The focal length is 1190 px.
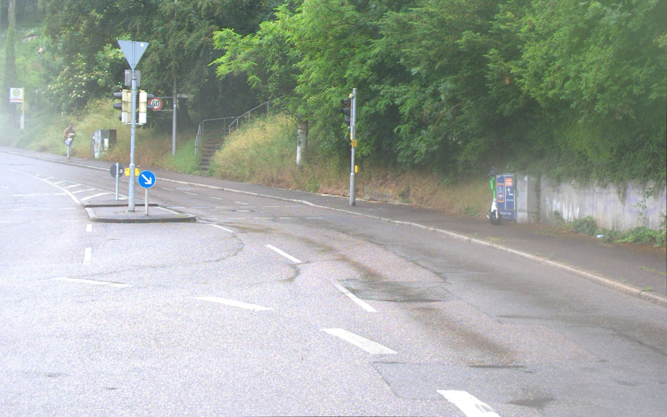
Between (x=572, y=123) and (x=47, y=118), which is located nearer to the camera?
(x=572, y=123)

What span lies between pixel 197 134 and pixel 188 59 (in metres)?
4.22

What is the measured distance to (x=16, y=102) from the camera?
73.5 metres

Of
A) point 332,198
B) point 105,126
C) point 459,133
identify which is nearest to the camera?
point 459,133

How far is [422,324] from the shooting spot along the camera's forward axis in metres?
12.2

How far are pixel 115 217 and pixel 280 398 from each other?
64.9ft

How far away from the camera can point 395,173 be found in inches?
1438

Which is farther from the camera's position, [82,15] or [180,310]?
[82,15]

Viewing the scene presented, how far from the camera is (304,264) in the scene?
1858 cm

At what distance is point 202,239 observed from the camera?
22.7 m

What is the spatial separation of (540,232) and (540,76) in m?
3.69

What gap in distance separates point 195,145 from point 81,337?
40.2 metres

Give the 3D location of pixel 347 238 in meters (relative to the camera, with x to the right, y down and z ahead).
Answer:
(0.32, 0.68, 23.39)

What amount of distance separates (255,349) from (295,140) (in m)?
34.3

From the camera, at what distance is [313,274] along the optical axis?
1687 cm

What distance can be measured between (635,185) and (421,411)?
49.9ft

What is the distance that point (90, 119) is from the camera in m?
66.2

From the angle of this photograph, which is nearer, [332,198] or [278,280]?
[278,280]

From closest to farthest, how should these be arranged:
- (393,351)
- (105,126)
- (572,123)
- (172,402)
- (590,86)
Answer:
(172,402), (393,351), (590,86), (572,123), (105,126)

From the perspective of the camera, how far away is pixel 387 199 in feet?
117

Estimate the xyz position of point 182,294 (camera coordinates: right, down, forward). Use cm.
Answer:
(-181, 109, 1445)

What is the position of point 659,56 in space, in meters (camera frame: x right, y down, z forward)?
(5.37, -2.41, 19.50)

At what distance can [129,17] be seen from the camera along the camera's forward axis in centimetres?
5381
